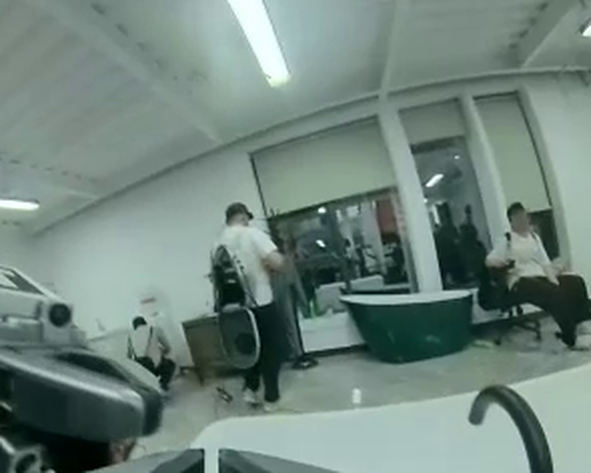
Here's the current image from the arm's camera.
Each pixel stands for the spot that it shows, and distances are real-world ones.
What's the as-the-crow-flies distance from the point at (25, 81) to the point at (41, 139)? 0.80 m.
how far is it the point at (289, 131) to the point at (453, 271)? 2.30 m.
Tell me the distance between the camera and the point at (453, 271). 3.19 m.
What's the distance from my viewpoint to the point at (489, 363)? 2.11 m.
